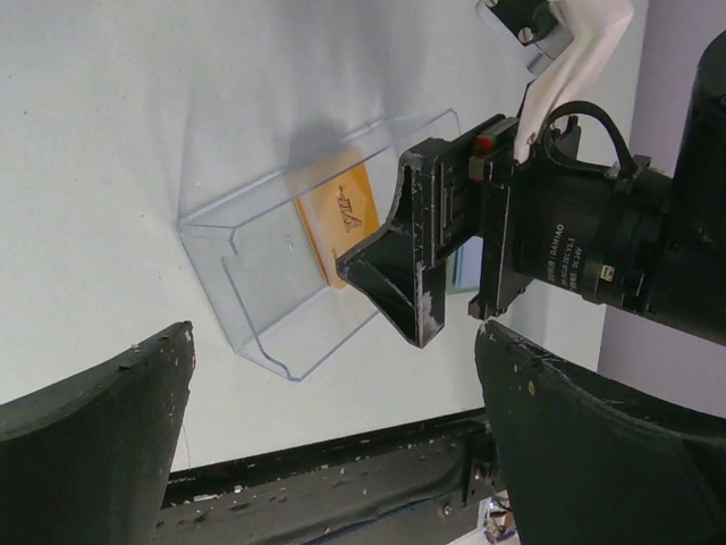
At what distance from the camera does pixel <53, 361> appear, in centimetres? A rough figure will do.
around 23 centimetres
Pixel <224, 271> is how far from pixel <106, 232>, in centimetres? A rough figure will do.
around 7 centimetres
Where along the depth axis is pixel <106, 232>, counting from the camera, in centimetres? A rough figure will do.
around 24 centimetres
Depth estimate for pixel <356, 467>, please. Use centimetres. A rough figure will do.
around 40 centimetres
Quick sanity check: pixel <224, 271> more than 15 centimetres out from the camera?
yes
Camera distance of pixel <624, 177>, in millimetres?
around 199 millimetres
